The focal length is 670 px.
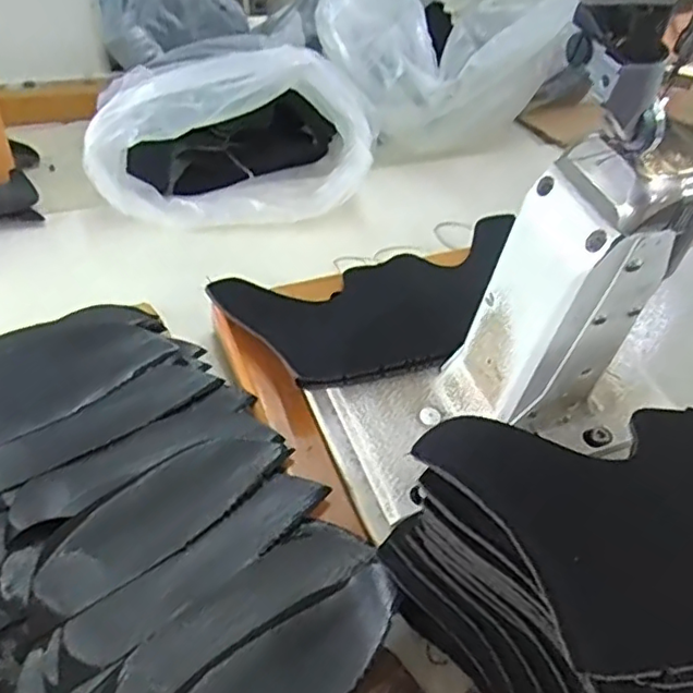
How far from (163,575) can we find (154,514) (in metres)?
0.03

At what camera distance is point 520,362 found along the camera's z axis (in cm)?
33.6

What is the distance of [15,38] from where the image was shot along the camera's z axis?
71.0 centimetres

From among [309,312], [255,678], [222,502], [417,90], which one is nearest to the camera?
[255,678]

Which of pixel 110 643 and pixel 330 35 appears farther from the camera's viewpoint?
pixel 330 35

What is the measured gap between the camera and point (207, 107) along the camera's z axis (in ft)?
1.64

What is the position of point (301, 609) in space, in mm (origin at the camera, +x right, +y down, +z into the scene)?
(-20, 119, 304)

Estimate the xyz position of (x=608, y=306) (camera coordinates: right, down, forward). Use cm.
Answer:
(11.7, -1.8, 30.2)

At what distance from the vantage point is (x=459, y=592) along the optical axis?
266mm

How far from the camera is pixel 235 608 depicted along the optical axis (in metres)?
0.30

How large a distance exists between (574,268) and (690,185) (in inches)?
2.10

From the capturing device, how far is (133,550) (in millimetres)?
319

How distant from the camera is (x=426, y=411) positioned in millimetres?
384

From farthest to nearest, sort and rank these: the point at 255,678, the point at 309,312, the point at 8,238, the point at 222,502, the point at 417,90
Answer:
the point at 417,90
the point at 8,238
the point at 309,312
the point at 222,502
the point at 255,678

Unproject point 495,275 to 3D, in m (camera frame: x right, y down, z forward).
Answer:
(0.074, -0.035, 0.335)

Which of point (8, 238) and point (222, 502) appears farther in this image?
point (8, 238)

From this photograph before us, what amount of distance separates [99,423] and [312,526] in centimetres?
13.1

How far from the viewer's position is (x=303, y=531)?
13.32 inches

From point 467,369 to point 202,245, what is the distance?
0.25 metres

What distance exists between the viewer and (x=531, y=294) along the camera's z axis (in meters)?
0.31

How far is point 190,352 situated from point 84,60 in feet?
1.54

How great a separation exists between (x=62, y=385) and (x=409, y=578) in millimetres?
226

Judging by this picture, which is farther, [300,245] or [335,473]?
[300,245]
